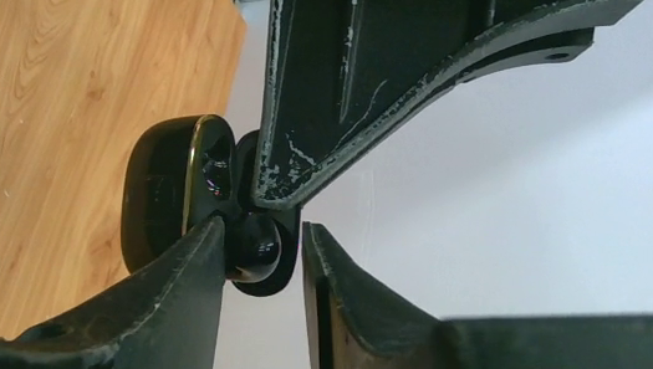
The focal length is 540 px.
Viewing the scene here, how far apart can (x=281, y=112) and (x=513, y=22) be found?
69mm

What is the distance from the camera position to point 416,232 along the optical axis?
2.082ft

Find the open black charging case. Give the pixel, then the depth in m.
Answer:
(163, 189), 0.147 m

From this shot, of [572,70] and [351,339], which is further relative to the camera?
[572,70]

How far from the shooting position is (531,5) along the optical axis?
152 millimetres

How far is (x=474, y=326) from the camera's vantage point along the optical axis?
0.115 ft

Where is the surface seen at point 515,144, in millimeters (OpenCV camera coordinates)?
(222, -47, 648)

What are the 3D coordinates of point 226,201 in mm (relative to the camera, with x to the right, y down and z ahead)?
(-30, 5, 159)

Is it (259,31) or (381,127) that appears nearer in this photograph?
(381,127)

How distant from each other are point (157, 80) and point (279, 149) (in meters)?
0.52

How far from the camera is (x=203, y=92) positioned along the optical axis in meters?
0.73

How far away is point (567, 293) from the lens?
0.57 m

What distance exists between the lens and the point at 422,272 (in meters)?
0.61

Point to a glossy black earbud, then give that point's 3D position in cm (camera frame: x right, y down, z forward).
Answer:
(260, 247), at (-2.0, 1.9, 15.7)

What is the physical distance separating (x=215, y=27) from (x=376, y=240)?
385 millimetres

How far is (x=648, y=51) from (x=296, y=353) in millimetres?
545

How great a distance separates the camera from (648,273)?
0.56m

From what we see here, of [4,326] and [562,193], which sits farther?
[562,193]

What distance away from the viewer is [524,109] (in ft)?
2.18
